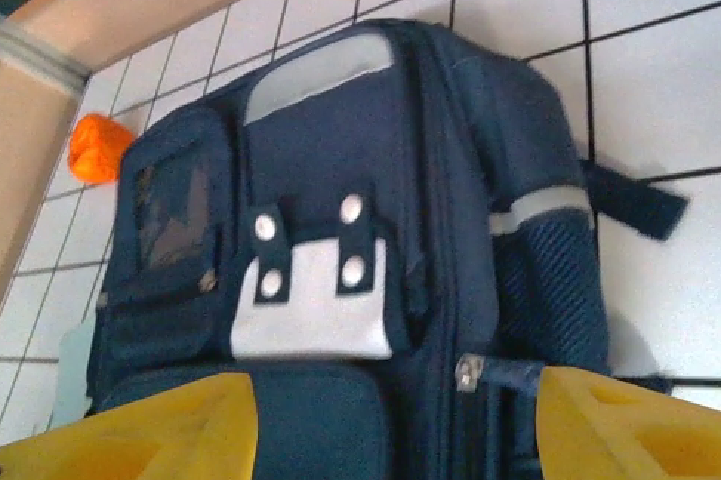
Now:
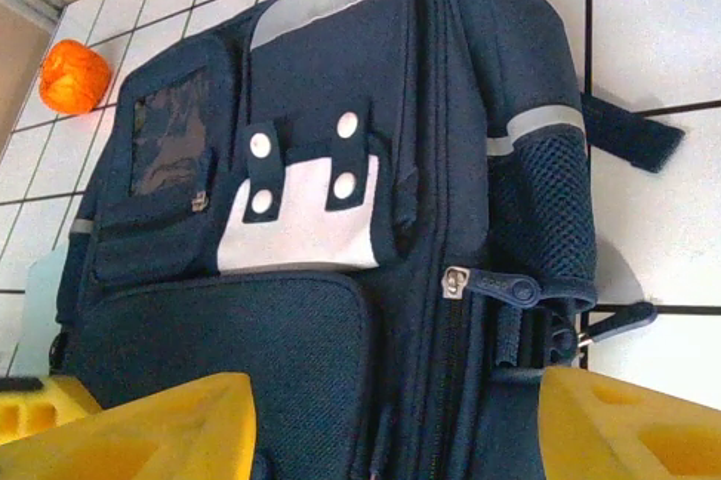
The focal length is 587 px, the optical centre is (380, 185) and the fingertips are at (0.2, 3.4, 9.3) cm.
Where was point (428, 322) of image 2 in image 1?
[445, 414]
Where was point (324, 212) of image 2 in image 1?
[335, 298]
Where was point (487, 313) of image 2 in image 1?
[502, 402]
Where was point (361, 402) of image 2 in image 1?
out of view
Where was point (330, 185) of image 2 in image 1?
[339, 270]
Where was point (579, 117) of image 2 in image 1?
[583, 195]
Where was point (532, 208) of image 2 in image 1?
[540, 290]
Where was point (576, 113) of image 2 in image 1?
[580, 191]
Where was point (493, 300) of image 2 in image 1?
[508, 389]
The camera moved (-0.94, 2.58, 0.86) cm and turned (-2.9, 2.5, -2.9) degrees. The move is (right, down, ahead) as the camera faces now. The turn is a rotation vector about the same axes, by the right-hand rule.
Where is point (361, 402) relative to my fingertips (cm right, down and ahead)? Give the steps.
Match in image 1: out of view, so can't triangulate
Estimated depth ~ 23.1 cm
Right of the camera = (x - centre x) * depth / focal length = (361 - 380) * 23.1 / 587 = -0.7 cm
Down from the camera = (y - centre y) * depth / focal length = (402 - 185) * 23.1 / 587 = 8.5 cm
Offset = (right, down, depth) - fingertips = (-0.7, 8.5, 23.1) - (0.2, 3.4, 9.3) = (-0.9, 5.1, 13.8) cm
Between the fingers? no
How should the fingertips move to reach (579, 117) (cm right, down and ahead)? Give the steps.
Match in image 1: (583, 195)
Lens distortion: small
With the camera's turn undone = (583, 195) rotated by (2.9, -2.5, 2.9) degrees = (555, 175)
Parallax in y = 175 - 117 = 58 px
Pixels from centre = 175 - 185 = -10 px
Depth = (focal length * move down - pixels from centre * move ahead) / parallax = (587 * 2.58 - (-10) * 0.86) / 58 = (1514.46 - (-8.6)) / 58 = 1523.06 / 58 = 26.3 cm
Right of the camera = (x - centre x) * depth / focal length = (579 - 380) * 26.3 / 587 = 8.9 cm
Down from the camera = (y - centre y) * depth / focal length = (117 - 185) * 26.3 / 587 = -3.0 cm
Offset = (right, down, depth) - fingertips = (8.9, -3.0, 26.3) - (0.2, 3.4, 9.3) = (8.7, -6.4, 17.0) cm
Between the fingers? no
